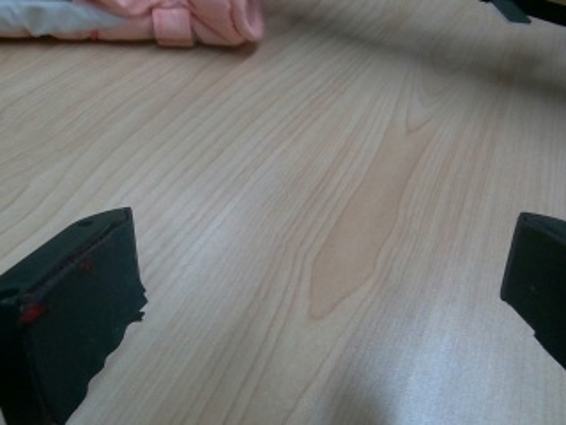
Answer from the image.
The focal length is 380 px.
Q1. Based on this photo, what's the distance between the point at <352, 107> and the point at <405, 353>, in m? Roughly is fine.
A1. 0.14 m.

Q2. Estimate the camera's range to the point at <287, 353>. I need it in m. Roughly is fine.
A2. 0.13 m.

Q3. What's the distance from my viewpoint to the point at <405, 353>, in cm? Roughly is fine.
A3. 13 cm.

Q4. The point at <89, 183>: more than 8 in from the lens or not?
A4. Nope.

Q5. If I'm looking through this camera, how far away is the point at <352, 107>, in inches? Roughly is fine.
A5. 9 in.

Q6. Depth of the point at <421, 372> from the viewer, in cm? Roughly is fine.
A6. 13 cm.

